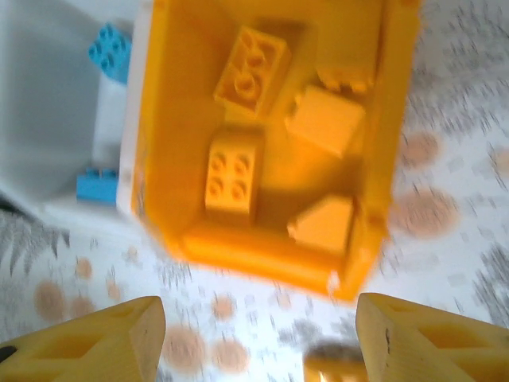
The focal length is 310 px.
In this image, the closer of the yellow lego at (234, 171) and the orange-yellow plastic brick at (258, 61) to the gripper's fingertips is the yellow lego.
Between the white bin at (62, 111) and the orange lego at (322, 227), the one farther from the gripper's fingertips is the white bin.
